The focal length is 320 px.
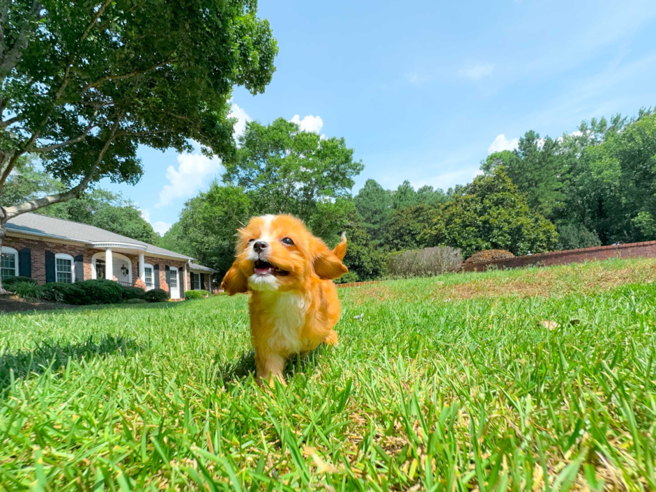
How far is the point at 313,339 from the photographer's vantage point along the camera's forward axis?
6.49 feet

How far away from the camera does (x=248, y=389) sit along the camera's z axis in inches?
64.8

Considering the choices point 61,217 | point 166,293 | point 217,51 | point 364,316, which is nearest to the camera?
point 364,316

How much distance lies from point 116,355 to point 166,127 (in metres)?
12.8

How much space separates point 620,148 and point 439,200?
2023cm

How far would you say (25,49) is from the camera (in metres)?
8.83

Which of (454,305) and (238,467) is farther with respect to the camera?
(454,305)

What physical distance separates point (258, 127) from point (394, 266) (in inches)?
697

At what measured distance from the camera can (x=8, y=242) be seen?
1712cm

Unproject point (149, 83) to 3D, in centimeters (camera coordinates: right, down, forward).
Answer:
(-647, -590, 1141)

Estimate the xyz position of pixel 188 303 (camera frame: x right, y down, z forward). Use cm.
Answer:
(-529, 219, 1196)

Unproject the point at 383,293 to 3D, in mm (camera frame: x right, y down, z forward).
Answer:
(1271, 1104, 7317)

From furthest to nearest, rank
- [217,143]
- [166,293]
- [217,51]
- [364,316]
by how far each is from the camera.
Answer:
[166,293] > [217,143] > [217,51] > [364,316]

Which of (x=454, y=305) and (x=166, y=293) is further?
(x=166, y=293)

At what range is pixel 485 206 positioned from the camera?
21498 mm

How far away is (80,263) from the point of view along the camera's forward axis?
2104cm

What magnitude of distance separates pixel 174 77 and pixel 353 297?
987cm

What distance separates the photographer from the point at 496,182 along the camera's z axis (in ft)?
72.6

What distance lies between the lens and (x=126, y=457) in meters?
1.12

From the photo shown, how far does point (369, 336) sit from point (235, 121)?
46.3 ft

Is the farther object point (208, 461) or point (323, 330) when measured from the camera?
point (323, 330)

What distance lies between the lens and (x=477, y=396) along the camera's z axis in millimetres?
1368

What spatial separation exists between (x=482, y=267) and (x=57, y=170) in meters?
18.8
